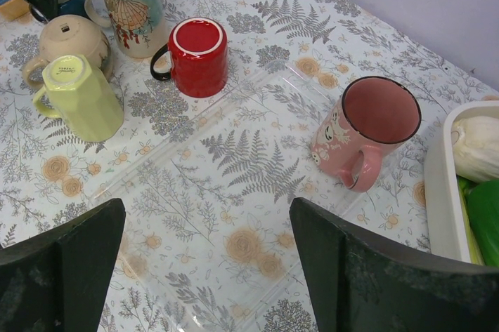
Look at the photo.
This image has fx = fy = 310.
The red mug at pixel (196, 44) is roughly 99 mm across.
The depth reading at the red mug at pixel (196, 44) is 417 mm.
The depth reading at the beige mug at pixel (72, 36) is 422 mm.
